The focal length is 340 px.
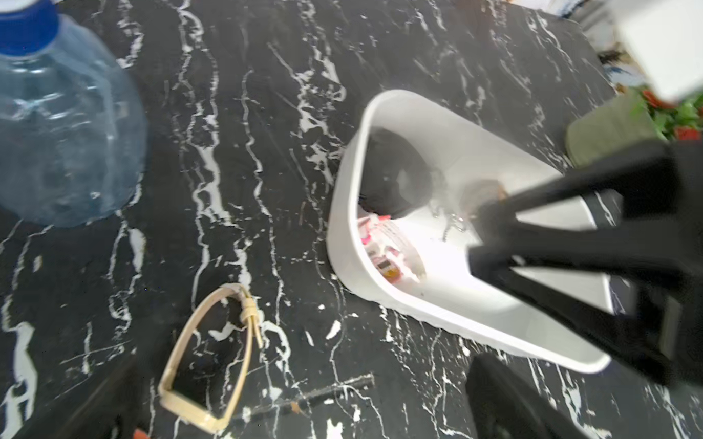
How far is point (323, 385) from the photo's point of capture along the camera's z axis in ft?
0.815

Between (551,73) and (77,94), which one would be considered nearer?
(77,94)

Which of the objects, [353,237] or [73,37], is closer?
[73,37]

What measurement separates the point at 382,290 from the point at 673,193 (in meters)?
0.137

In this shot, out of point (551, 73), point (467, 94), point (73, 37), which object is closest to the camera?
point (73, 37)

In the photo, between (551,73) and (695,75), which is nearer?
(695,75)

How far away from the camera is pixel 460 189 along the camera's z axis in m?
0.363

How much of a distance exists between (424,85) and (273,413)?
0.342 m

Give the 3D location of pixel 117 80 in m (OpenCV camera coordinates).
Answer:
(-0.113, -0.063, 0.146)

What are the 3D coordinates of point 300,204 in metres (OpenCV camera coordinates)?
(-0.043, -0.012, 0.280)

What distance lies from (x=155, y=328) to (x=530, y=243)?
208 mm

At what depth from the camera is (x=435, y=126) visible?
31.1 cm

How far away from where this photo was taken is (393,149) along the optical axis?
0.924 feet

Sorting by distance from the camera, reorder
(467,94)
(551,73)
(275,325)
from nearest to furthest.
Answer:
(275,325) → (467,94) → (551,73)

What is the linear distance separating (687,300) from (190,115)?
0.930ft

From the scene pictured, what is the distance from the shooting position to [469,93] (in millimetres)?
437

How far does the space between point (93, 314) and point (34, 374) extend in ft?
0.118

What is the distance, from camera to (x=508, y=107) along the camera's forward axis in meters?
0.466

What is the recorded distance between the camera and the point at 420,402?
0.919 feet

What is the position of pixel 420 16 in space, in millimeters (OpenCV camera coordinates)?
(89, -252, 443)

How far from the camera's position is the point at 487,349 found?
32.8 cm

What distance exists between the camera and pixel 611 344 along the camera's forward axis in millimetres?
157

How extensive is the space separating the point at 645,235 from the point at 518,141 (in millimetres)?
350
